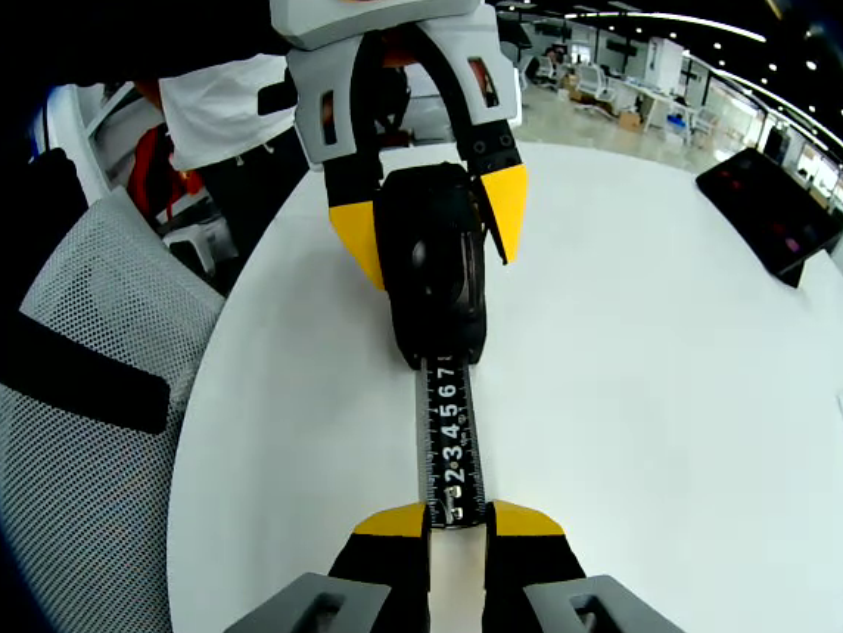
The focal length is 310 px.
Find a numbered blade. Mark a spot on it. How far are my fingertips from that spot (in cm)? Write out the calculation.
Where the fingertips would meet: at (468, 490), depth ~ 12.5 cm
Numbered blade: at (447, 416), depth ~ 13.4 cm
Forward = object depth - fingertip depth = 13.4 - 12.5 = 0.9 cm
Right of the fingertips ~ -0.9 cm
Down from the fingertips ~ -3.2 cm
Total distance = sqrt(forward**2 + right**2 + down**2) = sqrt(0.9**2 + (-0.9)**2 + (-3.2)**2) = 3.4 cm
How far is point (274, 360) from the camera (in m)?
0.166
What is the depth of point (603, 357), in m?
0.158
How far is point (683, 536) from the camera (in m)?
0.102
